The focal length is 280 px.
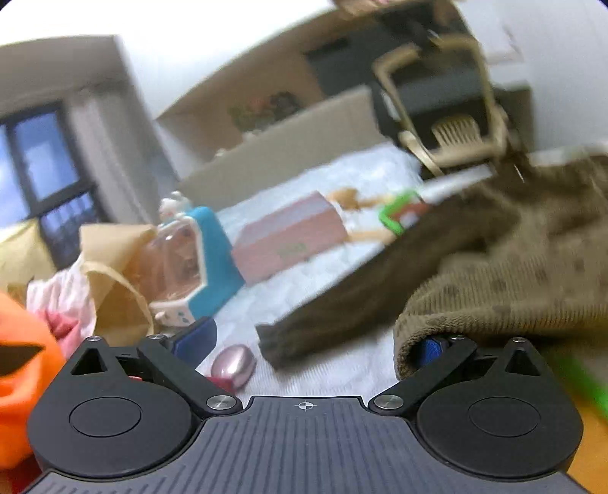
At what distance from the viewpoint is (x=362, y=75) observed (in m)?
1.545

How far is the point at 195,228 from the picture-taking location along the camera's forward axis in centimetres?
47.3

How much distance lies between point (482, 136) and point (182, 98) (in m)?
1.825

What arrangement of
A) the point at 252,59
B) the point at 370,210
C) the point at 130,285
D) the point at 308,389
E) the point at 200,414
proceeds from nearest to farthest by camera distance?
the point at 200,414 → the point at 308,389 → the point at 130,285 → the point at 370,210 → the point at 252,59

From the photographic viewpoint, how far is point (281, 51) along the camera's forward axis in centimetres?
155.6

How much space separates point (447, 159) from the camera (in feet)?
3.292

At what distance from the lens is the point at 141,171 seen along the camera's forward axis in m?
2.306

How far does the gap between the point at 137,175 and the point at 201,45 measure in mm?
1392

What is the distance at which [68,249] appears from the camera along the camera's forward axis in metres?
1.780

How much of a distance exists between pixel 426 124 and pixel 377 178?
0.502 metres

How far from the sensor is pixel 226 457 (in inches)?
1.76

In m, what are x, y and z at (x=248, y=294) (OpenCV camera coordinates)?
(-0.094, 0.064, 0.472)

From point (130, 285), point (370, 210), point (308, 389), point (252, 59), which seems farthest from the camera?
point (252, 59)

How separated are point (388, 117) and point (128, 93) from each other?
2605mm

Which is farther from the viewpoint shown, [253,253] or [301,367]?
[253,253]

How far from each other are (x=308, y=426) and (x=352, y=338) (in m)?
0.214

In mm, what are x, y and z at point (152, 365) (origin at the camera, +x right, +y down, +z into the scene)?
(-48, 35, 77)

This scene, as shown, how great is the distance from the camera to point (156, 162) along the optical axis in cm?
222.7

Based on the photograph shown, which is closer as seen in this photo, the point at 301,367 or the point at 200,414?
the point at 200,414

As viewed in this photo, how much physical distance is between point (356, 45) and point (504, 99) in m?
1.061

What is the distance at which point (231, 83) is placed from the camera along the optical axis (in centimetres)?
177.8

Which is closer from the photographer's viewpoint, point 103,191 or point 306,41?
point 306,41

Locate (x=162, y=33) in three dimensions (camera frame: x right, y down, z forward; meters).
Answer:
(-1.016, -1.583, 1.384)
